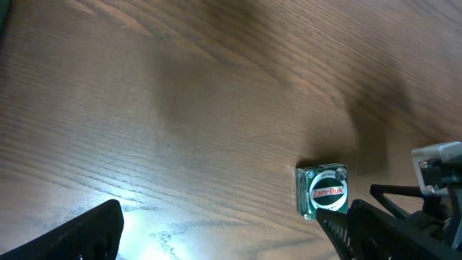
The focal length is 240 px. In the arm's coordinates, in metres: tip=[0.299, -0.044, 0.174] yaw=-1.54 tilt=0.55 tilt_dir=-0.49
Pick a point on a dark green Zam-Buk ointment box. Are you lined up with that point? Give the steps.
Dark green Zam-Buk ointment box: pixel (323, 179)
Going straight down, the gripper lands at: (185, 162)
Gap right in the picture: about 0.164 m
Gap up in the picture: about -0.022 m
Picture right, in the arm's axes = (cos(yaw), sin(yaw)) = (cos(-1.54), sin(-1.54)) = (0.031, -1.000)
Picture up, in the arm's axes = (-sin(yaw), cos(yaw)) = (1.000, 0.031)
Move = gap right * picture right + gap up * picture up = 0.164 * (0.031, -1.000) + (-0.022) * (1.000, 0.031) = (-0.017, -0.165) m
Goal = tip + move = (0.299, -0.044) + (-0.017, -0.165) = (0.282, -0.209) m
Distance to move = sqrt((-0.017)^2 + (-0.165)^2) = 0.166 m
Lined up (within 0.02 m)? 0.166 >= 0.02, so no
